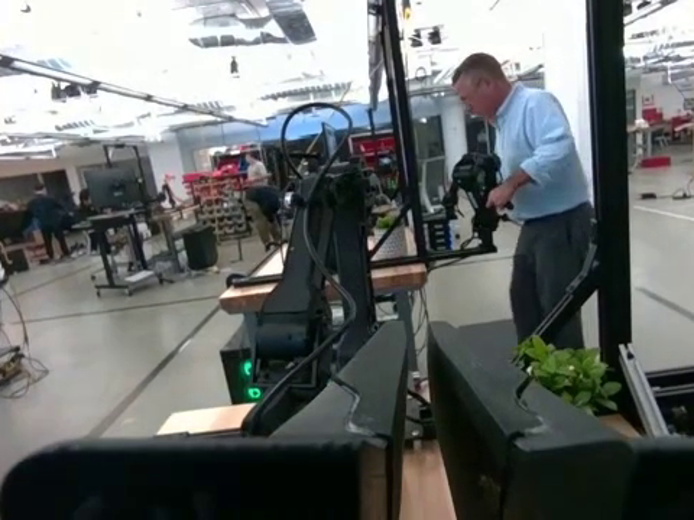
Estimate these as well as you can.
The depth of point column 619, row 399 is 0.7 metres.
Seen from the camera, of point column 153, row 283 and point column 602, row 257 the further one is point column 153, row 283.
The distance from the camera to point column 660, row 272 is 3.3 metres.
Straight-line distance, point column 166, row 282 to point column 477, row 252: 4.4 metres.
